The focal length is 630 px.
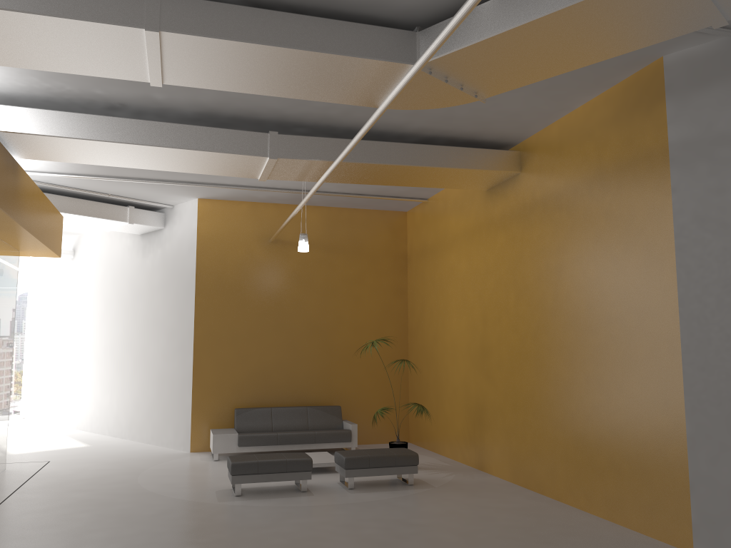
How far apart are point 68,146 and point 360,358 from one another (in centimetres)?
660

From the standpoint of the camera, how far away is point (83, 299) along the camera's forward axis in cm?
1455

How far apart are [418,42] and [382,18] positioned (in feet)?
1.19

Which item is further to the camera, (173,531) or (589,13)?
(173,531)

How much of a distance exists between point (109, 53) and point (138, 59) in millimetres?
225

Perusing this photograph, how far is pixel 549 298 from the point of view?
7.69 m

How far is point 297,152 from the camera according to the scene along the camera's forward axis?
7572 millimetres

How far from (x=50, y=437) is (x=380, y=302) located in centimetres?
729

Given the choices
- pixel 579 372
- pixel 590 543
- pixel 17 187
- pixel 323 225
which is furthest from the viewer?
pixel 323 225

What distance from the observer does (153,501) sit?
24.2 ft

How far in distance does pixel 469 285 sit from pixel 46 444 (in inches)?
333

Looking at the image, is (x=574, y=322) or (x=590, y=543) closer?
(x=590, y=543)

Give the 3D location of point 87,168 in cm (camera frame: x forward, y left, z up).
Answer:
(962, 423, 160)

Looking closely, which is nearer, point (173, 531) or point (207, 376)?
point (173, 531)

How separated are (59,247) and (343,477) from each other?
235 inches

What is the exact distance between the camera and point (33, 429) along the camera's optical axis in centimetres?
1432

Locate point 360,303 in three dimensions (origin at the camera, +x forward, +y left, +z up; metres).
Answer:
(12.13, 0.10, -0.57)

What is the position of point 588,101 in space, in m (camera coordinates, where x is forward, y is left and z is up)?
(7.06, -2.49, 1.92)

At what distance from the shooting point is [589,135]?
7.03 m

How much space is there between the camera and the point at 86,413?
1395 cm

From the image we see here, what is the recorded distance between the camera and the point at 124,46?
195 inches

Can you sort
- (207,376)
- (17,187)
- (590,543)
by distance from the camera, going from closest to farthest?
(590,543) → (17,187) → (207,376)

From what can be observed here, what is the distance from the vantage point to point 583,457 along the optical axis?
694 centimetres
